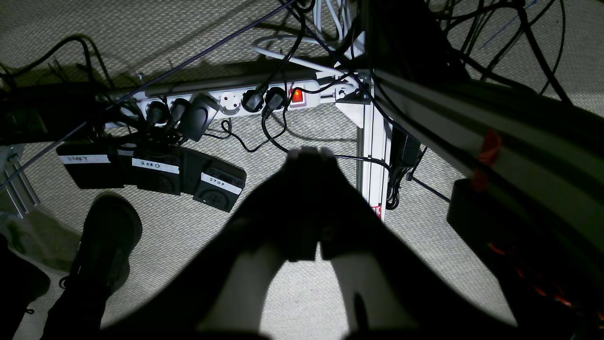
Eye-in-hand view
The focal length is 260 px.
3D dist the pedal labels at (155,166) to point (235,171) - 15 cm
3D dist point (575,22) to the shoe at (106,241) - 111 cm
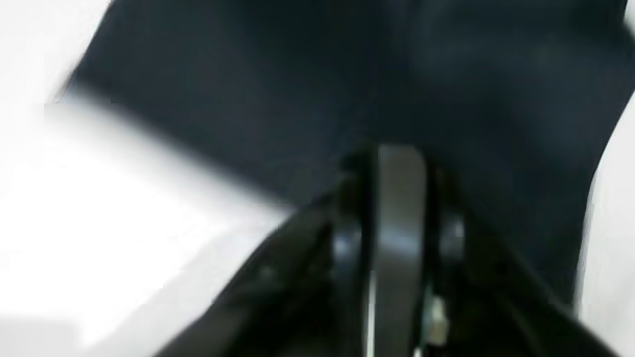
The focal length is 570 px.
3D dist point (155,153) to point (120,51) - 4 cm
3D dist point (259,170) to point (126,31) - 6 cm
